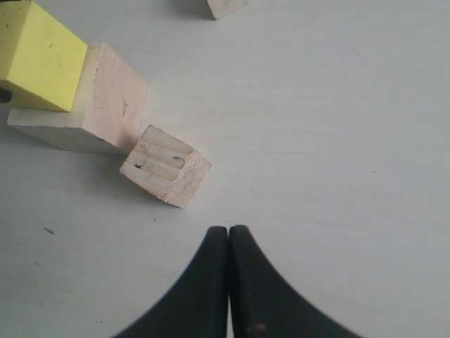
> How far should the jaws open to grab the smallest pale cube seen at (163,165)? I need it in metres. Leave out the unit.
0.07
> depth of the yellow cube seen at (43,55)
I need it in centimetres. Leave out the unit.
25
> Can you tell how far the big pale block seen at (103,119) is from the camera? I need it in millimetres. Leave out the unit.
304
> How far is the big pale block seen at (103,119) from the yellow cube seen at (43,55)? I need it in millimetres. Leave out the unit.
70
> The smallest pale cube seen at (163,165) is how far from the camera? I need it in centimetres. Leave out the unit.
29
